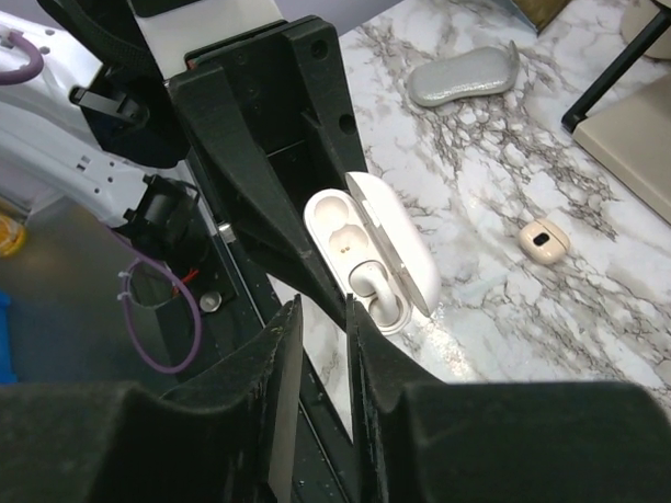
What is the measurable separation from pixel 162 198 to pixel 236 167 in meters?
0.360

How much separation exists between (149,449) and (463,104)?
0.663 m

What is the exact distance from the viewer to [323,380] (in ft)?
1.641

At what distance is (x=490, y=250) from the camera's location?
20.56 inches

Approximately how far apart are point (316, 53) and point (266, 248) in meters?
0.090

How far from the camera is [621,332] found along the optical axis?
44.8 centimetres

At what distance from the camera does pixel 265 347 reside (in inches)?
3.99

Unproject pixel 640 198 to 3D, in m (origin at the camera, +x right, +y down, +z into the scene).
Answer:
(0.365, -0.063, 0.504)

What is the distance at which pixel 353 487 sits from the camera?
0.446 m

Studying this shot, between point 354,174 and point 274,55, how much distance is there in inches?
2.53

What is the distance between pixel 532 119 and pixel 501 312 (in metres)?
0.286

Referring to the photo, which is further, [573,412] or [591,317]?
[591,317]

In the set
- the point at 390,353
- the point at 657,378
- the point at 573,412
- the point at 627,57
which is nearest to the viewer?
the point at 573,412

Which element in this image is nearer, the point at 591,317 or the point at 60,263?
the point at 591,317

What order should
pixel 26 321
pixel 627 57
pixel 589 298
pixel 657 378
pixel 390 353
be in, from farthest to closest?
pixel 26 321
pixel 627 57
pixel 589 298
pixel 657 378
pixel 390 353

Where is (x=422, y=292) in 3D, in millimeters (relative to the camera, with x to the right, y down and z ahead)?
(33, 15, 161)

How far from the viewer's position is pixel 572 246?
50.0 centimetres

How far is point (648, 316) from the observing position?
449mm

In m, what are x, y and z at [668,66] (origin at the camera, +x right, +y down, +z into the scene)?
(0.457, -0.254, 0.578)

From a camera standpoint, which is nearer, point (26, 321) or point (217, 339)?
point (217, 339)

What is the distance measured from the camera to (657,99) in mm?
531

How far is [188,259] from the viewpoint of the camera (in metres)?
0.580

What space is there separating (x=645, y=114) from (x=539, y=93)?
0.136m
